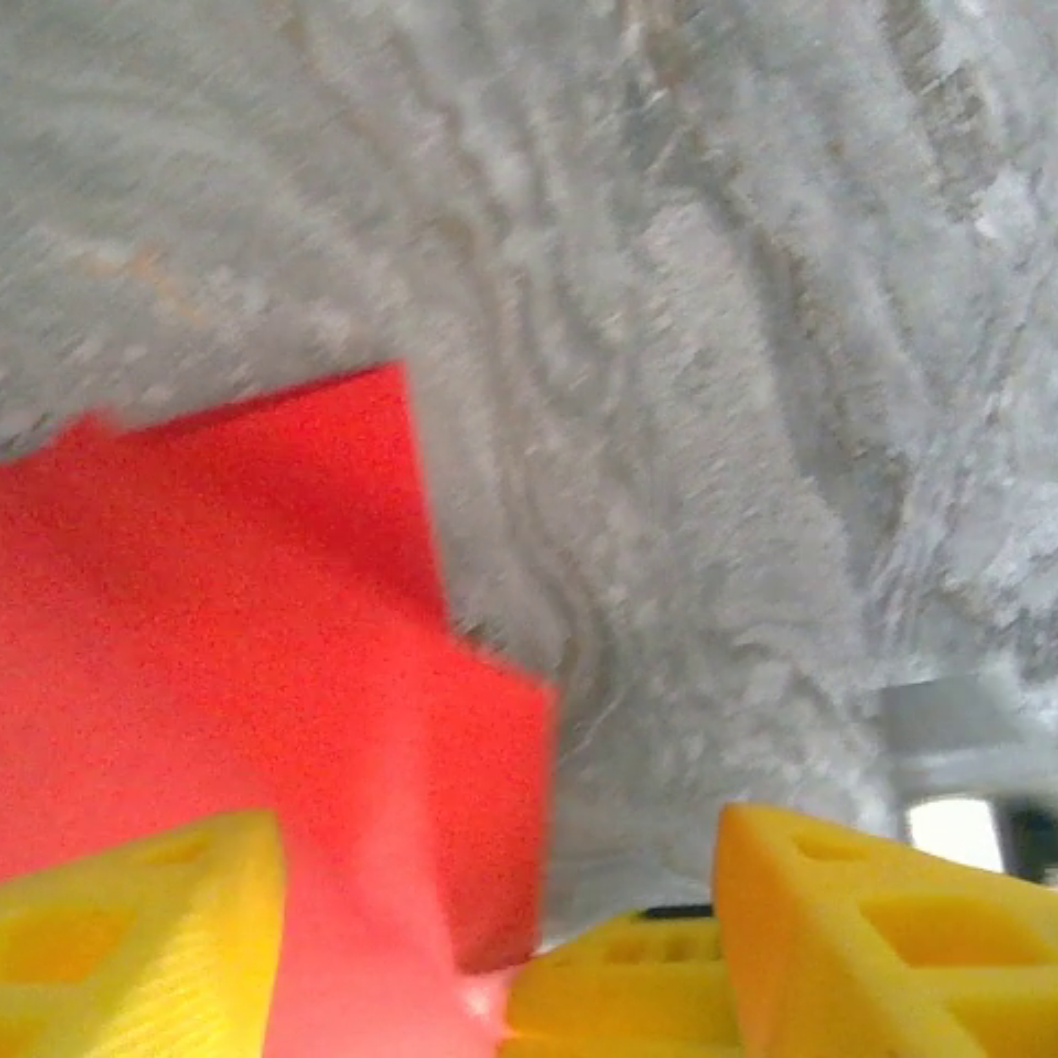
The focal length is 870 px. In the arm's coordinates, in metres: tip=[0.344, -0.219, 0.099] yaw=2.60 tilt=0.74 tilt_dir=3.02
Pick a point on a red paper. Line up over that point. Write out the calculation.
Red paper: pixel (210, 640)
Spot straight below the gripper: (205, 668)
Error right in the image ≈ 0.001 m
Error up in the image ≈ 0.005 m
Image right, in the arm's axes = (cos(yaw), sin(yaw)) = (cos(2.60), sin(2.60)) = (-0.857, 0.516)
Image up, in the arm's axes = (-sin(yaw), cos(yaw)) = (-0.516, -0.857)
Move = error right · image right + error up · image up = 0.001 · (-0.857, 0.516) + 0.005 · (-0.516, -0.857) = (-0.003, -0.004) m
New position = tip + move = (0.344, -0.219) + (-0.003, -0.004) = (0.341, -0.223) m
Distance to move = √((-0.003)² + (-0.004)²) = 0.005 m
Lined up before the move (within 0.02 m)? 0.005 < 0.02, so yes
